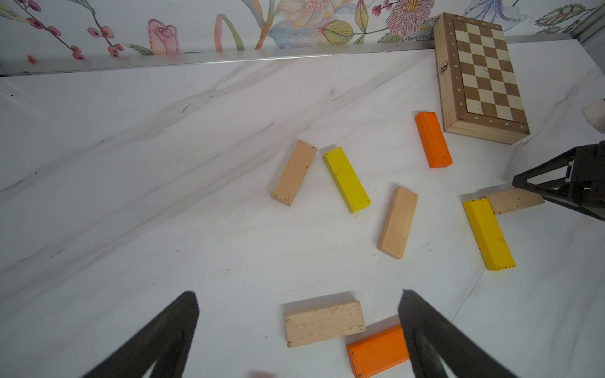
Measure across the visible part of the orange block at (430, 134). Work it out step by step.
Physical span: about 9.0 cm
Endpoints: (423, 112), (442, 167)
Span in the image = sqrt((442 - 423)^2 + (167 - 112)^2) = 58 px
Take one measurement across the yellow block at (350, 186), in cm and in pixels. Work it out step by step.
Physical span: about 8.7 cm
Endpoints: (332, 150), (361, 208)
Span in the image = sqrt((361 - 332)^2 + (208 - 150)^2) = 65 px
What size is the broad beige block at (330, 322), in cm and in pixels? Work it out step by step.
Physical span: about 8.7 cm
Endpoints: (285, 331), (362, 316)
Span in the image = sqrt((362 - 285)^2 + (331 - 316)^2) = 78 px
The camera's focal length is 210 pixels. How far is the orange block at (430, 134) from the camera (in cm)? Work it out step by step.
Distance = focal length * physical span / span in the image = 210 * 9.0 / 58 = 32.6 cm
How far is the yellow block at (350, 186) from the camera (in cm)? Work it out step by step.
Distance = focal length * physical span / span in the image = 210 * 8.7 / 65 = 28.1 cm
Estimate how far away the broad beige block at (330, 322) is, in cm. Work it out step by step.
Distance = focal length * physical span / span in the image = 210 * 8.7 / 78 = 23.4 cm
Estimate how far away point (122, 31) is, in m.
0.336
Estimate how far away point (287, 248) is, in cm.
27.1
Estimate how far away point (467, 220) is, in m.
0.307
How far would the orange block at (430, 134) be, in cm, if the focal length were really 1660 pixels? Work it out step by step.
Distance = focal length * physical span / span in the image = 1660 * 9.0 / 58 = 257.6 cm
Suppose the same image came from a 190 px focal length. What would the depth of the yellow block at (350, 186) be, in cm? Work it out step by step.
Distance = focal length * physical span / span in the image = 190 * 8.7 / 65 = 25.4 cm
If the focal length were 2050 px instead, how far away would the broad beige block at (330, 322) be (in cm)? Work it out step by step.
Distance = focal length * physical span / span in the image = 2050 * 8.7 / 78 = 228.7 cm
